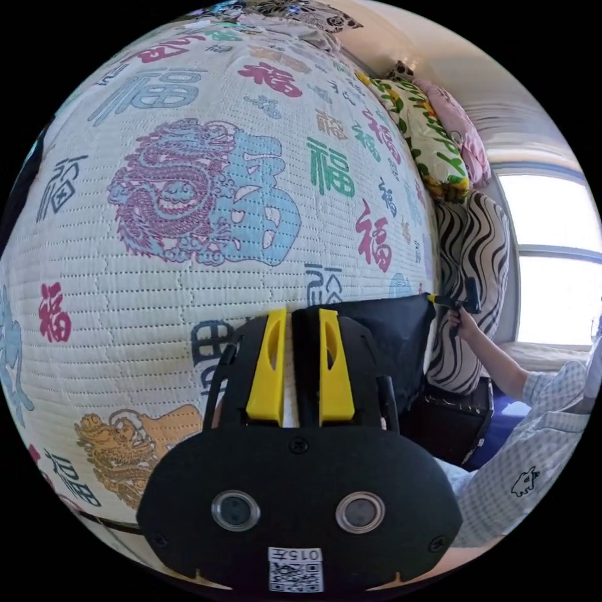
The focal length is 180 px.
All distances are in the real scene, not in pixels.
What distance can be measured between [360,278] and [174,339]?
0.812 feet

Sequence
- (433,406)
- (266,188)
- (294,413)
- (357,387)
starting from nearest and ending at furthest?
(357,387) < (266,188) < (294,413) < (433,406)

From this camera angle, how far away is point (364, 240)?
26.2 centimetres

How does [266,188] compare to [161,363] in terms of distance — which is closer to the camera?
[161,363]

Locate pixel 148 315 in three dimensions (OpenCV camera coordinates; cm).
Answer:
(-12.1, 0.6, 10.7)

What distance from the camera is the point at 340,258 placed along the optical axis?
22.8cm

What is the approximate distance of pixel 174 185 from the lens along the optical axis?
0.10m

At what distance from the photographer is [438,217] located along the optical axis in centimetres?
78.5

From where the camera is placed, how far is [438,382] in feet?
2.08

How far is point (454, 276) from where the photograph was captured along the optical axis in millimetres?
758

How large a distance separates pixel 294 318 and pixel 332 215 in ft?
0.48

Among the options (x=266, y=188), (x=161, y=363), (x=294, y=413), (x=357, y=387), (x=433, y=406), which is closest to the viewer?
(x=357, y=387)

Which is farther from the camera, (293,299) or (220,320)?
(293,299)

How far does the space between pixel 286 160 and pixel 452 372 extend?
0.93m

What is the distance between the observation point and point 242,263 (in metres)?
0.15

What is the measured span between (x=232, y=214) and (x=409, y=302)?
39.8 cm

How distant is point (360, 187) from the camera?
256mm

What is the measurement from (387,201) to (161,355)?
0.46 m

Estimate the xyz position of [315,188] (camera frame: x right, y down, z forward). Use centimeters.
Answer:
(1.6, -15.5, 19.8)

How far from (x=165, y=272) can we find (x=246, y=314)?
3.13 inches

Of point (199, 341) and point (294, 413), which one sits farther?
point (294, 413)

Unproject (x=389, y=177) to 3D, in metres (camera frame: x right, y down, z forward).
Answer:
(0.220, -0.329, 0.341)

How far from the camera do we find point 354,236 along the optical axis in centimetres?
24.7
